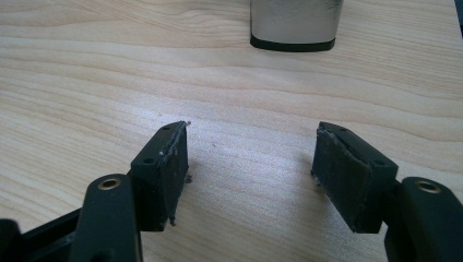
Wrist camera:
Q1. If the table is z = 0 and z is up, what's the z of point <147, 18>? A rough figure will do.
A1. About 0 cm.

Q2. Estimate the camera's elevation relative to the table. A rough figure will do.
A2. About 10 cm.

